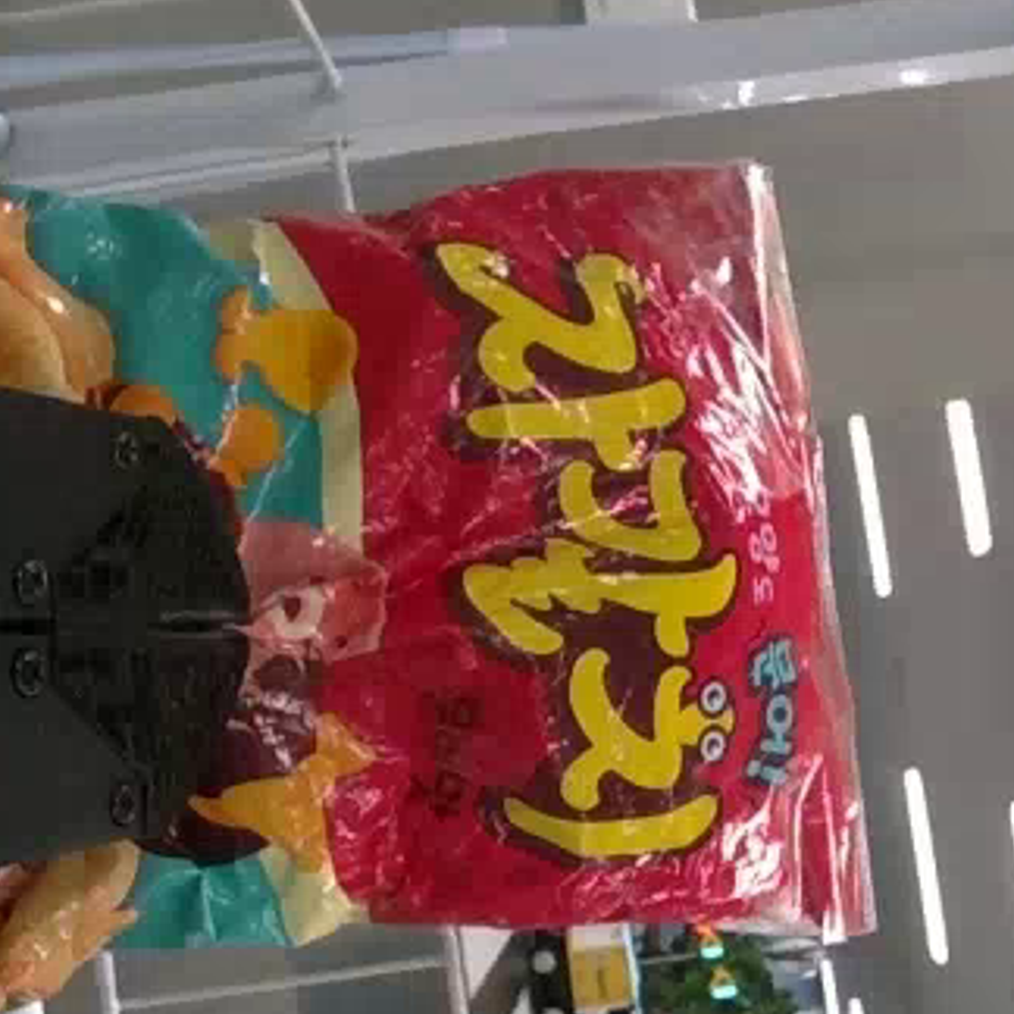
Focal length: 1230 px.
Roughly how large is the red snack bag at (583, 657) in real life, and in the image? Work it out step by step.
True size ≈ 14.6 cm
Endpoints: (547, 178), (603, 917)
Apparent size = √((603 - 547)² + (917 - 178)²) = 741 px
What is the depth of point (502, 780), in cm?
21.9
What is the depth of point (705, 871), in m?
0.236
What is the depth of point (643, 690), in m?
0.222
